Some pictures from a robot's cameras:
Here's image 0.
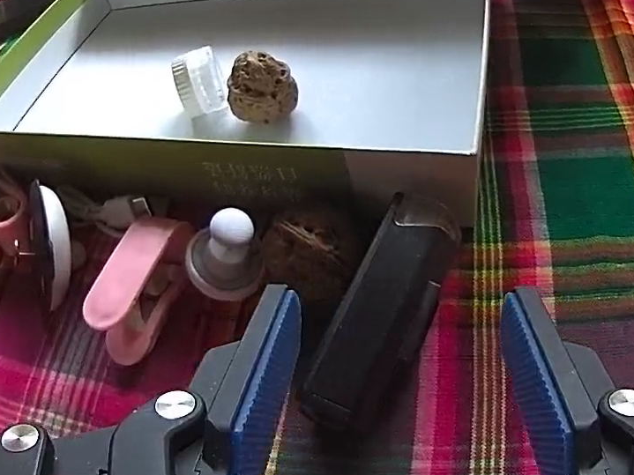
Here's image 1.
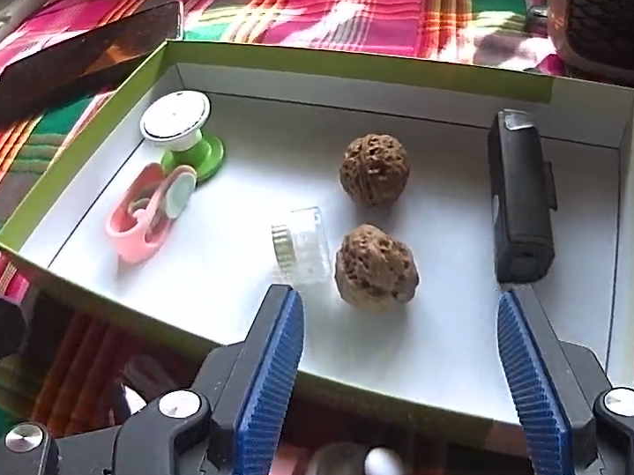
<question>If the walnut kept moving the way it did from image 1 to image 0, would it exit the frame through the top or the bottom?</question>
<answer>the top</answer>
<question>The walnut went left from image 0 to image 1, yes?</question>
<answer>no</answer>
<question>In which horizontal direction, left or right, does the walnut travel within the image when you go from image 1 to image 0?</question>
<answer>left</answer>
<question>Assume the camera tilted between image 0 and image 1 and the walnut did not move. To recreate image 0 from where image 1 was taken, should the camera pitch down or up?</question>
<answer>down</answer>
